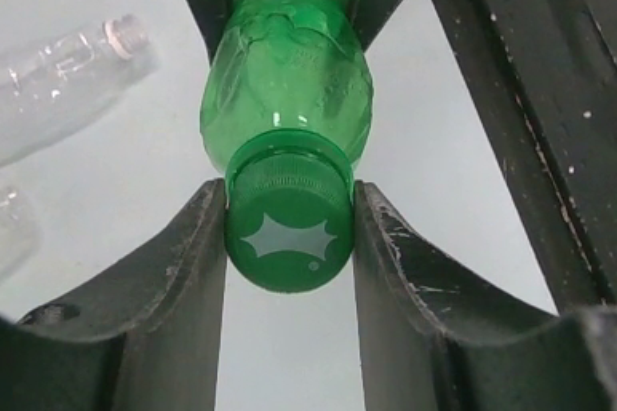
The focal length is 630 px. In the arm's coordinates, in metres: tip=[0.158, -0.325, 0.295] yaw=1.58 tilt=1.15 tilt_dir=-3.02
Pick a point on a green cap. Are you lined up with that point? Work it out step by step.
Green cap: pixel (288, 216)
Where the gripper would land, going straight down: (291, 198)
Offset right in the picture ≈ 0.002 m
Offset up in the picture ≈ -0.005 m
Picture right, in the arm's axes = (cos(yaw), sin(yaw)) = (cos(1.58), sin(1.58)) = (-0.009, 1.000)
Picture up, in the arm's axes = (-sin(yaw), cos(yaw)) = (-1.000, -0.009)
Move = offset right × picture right + offset up × picture up = 0.002 × (-0.009, 1.000) + (-0.005) × (-1.000, -0.009) = (0.005, 0.002) m
Goal = tip + move = (0.158, -0.325) + (0.005, 0.002) = (0.163, -0.323) m
Length of the move = √(0.005² + 0.002²) = 0.005 m
Lined up (within 0.02 m)? 0.005 < 0.02, so yes
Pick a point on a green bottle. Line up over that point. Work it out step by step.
Green bottle: pixel (288, 88)
Where the gripper would land, going straight down: (291, 198)
Offset right in the picture ≈ -0.004 m
Offset up in the picture ≈ 0.032 m
Picture right, in the arm's axes = (cos(yaw), sin(yaw)) = (cos(1.58), sin(1.58)) = (-0.009, 1.000)
Picture up, in the arm's axes = (-sin(yaw), cos(yaw)) = (-1.000, -0.009)
Move = offset right × picture right + offset up × picture up = -0.004 × (-0.009, 1.000) + 0.032 × (-1.000, -0.009) = (-0.032, -0.004) m
Goal = tip + move = (0.158, -0.325) + (-0.032, -0.004) = (0.126, -0.329) m
Length of the move = √((-0.032)² + (-0.004)²) = 0.032 m
Lined up before moving (within 0.02 m)? 0.032 ≥ 0.02, so no
